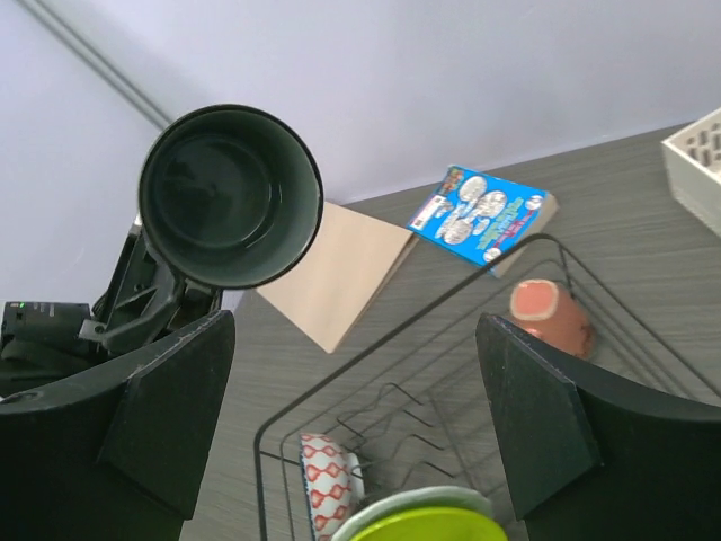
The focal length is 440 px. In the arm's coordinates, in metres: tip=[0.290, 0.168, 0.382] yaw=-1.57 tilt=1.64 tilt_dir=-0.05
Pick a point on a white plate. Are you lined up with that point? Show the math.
White plate: at (446, 496)
Spot straight below the gripper: below the picture
Error right in the picture ≈ -0.087 m
Error up in the picture ≈ 0.025 m
Picture right, in the arm's axes = (cos(yaw), sin(yaw)) = (cos(-1.57), sin(-1.57)) = (0.001, -1.000)
Picture up, in the arm's axes = (-sin(yaw), cos(yaw)) = (1.000, 0.001)
Move = error right · picture right + error up · picture up = -0.087 · (0.001, -1.000) + 0.025 · (1.000, 0.001) = (0.025, 0.087) m
Target = tip + move = (0.290, 0.168) + (0.025, 0.087) = (0.315, 0.255) m
Distance to move = √(0.025² + 0.087²) = 0.091 m
Lined up (within 0.02 m)? 0.091 ≥ 0.02, so no
